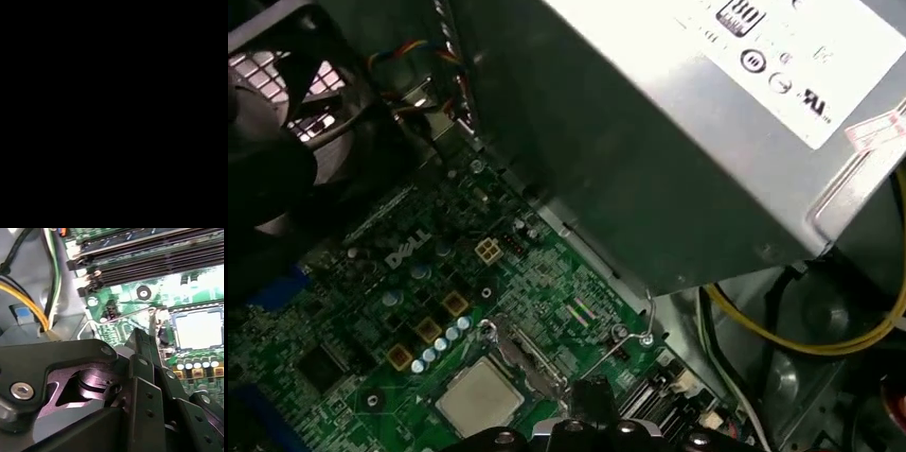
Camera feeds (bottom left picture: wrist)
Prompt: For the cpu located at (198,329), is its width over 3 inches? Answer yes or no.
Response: no

